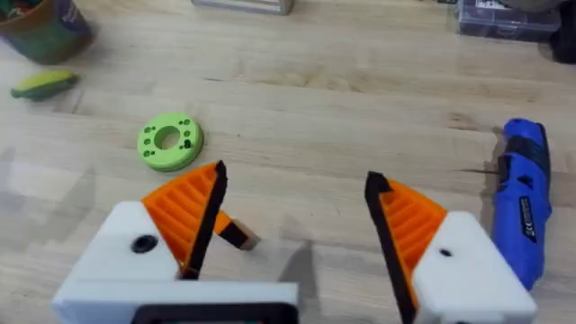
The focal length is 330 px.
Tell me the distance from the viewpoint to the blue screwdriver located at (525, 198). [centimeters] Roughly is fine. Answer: Roughly 35 cm from the viewpoint.
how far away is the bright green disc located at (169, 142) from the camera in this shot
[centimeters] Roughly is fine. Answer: About 48 cm.
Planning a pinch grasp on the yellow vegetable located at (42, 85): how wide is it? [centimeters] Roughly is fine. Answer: 4 cm wide.
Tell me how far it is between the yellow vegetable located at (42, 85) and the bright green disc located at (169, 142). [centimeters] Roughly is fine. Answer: Looks like 24 cm.
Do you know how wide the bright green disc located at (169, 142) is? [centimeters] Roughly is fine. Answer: Best guess: 9 cm.
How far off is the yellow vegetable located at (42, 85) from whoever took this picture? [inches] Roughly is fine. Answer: Approximately 20 in.
